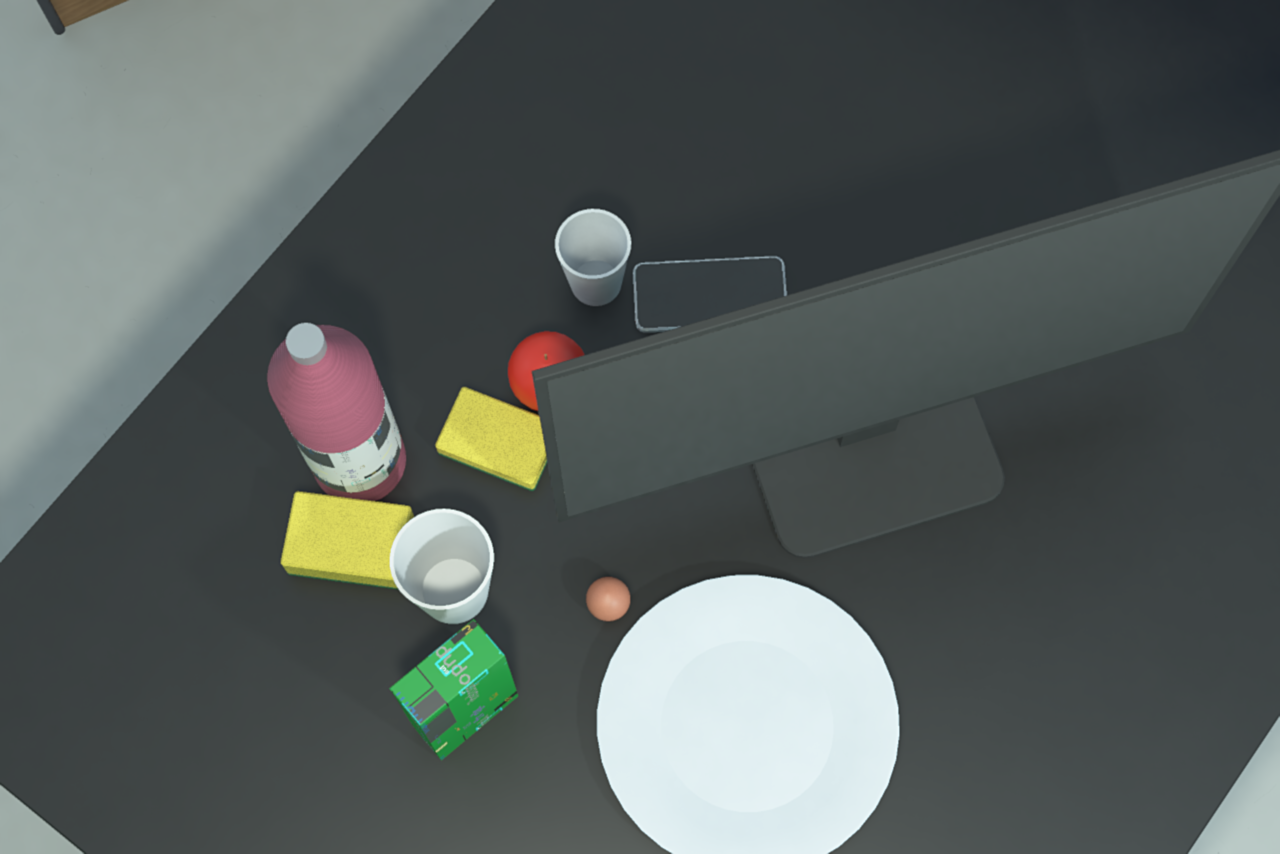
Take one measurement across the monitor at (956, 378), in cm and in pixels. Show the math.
True size ≈ 60.2 cm
Edge pixels: (553, 498), (1206, 305)
Size in the image = √((1206 − 553)² + (498 − 305)²) = 681 px
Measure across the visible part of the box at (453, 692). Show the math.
True size ≈ 9.3 cm
Edge pixels: (413, 726), (501, 653)
Size in the image = √((501 − 413)² + (726 − 653)²) = 114 px
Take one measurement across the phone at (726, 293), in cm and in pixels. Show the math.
True size ≈ 14.3 cm
Edge pixels: (635, 298), (785, 290)
Size in the image = √((785 − 635)² + (298 − 290)²) = 150 px
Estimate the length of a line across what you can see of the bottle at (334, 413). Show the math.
True size ≈ 8.5 cm
Edge pixels: (292, 435), (382, 389)
Size in the image = √((382 − 292)² + (435 − 389)²) = 101 px
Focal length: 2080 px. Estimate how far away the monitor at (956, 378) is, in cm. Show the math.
Depth = focal length × true size ÷ size in the image = 2080 × 60.2 ÷ 681 = 183.9 cm
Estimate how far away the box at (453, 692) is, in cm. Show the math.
Depth = focal length × true size ÷ size in the image = 2080 × 9.3 ÷ 114 = 169.7 cm
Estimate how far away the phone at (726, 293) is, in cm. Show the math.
Depth = focal length × true size ÷ size in the image = 2080 × 14.3 ÷ 150 = 198.3 cm
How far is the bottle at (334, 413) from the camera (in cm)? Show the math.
Depth = focal length × true size ÷ size in the image = 2080 × 8.5 ÷ 101 = 175.0 cm
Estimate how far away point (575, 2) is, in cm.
210.2
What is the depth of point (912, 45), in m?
2.08
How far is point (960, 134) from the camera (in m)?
2.05
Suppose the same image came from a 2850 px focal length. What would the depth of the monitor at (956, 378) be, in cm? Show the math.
Depth = focal length × true size ÷ size in the image = 2850 × 60.2 ÷ 681 = 251.9 cm
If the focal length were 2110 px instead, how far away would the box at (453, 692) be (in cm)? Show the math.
Depth = focal length × true size ÷ size in the image = 2110 × 9.3 ÷ 114 = 172.1 cm
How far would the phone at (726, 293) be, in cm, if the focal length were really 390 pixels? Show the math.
Depth = focal length × true size ÷ size in the image = 390 × 14.3 ÷ 150 = 37.2 cm
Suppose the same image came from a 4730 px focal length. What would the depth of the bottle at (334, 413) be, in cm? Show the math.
Depth = focal length × true size ÷ size in the image = 4730 × 8.5 ÷ 101 = 398.1 cm
